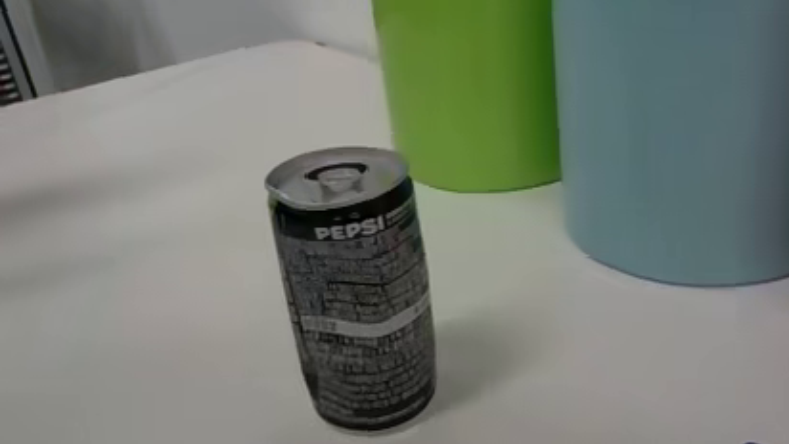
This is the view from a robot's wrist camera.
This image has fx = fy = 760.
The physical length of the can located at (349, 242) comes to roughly 11.0 cm.
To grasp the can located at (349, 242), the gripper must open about 5.3 cm.
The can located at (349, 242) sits 26.0 cm from the camera.
